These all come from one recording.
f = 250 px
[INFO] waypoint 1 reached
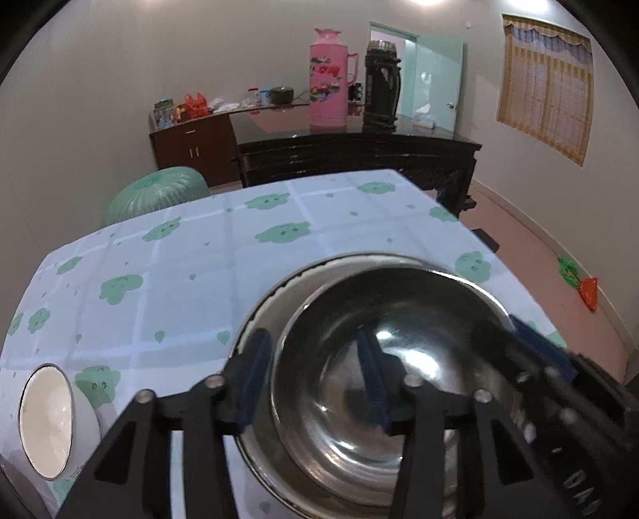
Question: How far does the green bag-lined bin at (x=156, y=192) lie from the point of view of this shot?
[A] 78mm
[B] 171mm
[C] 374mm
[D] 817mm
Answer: D

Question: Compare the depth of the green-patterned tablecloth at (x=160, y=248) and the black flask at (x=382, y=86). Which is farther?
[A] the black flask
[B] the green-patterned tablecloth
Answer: A

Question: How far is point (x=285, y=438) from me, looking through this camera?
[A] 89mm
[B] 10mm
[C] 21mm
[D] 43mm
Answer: A

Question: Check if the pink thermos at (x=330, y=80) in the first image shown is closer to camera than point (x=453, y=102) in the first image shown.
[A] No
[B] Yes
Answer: B

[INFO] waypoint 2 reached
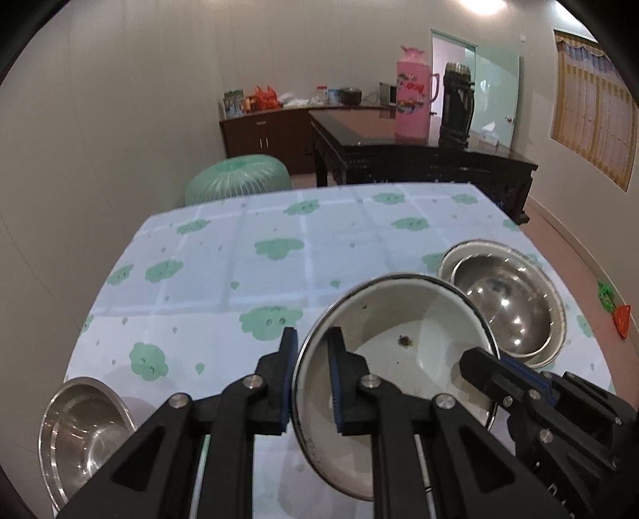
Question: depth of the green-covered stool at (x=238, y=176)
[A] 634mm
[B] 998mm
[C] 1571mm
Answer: B

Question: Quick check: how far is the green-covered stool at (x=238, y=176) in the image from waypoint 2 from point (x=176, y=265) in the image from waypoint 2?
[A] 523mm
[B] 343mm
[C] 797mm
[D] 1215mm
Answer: C

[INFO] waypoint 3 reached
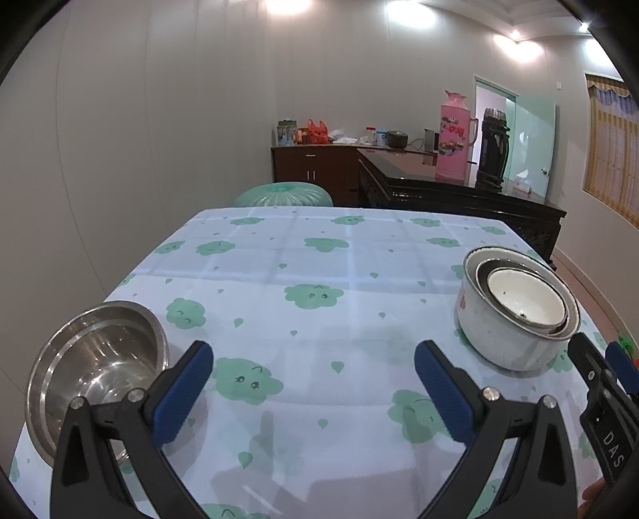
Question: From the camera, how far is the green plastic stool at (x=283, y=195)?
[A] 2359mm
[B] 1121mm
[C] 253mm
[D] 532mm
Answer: B

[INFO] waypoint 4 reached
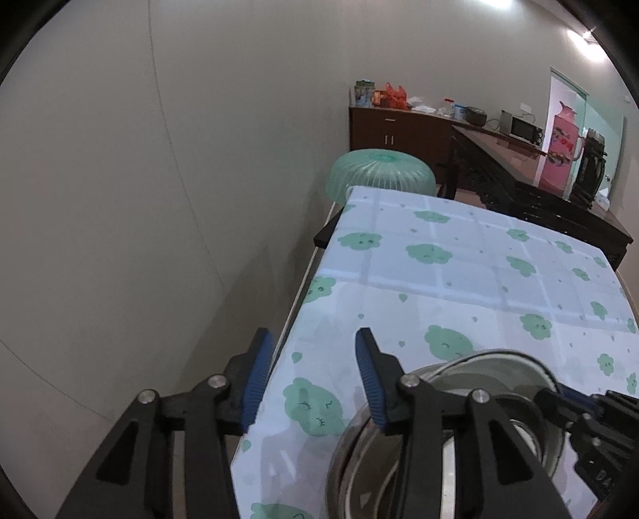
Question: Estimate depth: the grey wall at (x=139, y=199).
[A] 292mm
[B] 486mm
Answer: A

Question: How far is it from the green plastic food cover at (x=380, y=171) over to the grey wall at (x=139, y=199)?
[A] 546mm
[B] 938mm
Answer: B

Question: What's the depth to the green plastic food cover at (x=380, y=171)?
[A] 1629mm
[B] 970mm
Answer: B

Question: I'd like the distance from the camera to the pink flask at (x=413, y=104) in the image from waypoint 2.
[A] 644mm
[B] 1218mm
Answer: A

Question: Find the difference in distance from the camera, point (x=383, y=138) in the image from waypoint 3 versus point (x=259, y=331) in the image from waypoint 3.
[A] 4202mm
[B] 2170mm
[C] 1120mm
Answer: B

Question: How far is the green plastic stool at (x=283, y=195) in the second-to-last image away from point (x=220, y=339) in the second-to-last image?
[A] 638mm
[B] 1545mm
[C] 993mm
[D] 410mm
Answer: C

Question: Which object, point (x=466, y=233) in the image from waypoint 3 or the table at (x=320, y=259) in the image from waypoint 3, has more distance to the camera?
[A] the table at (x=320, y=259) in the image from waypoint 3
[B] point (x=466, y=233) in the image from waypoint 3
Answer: B

